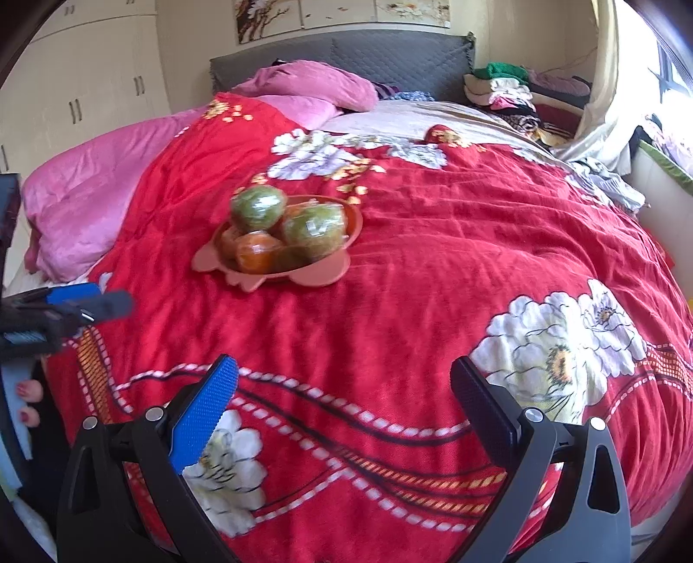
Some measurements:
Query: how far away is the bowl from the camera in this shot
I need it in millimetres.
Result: 221
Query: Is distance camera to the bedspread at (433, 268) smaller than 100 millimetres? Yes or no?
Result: No.
